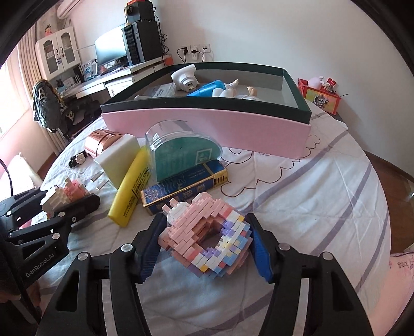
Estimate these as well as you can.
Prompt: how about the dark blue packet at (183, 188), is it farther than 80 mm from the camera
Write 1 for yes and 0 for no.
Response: 1

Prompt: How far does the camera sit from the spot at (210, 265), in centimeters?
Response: 7.9 cm.

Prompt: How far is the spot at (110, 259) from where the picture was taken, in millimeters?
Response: 61 mm.

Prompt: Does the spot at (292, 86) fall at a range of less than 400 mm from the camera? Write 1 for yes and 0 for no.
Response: 1

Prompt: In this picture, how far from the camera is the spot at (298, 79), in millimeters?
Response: 931 mm.

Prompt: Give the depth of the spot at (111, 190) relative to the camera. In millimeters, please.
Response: 151 mm.

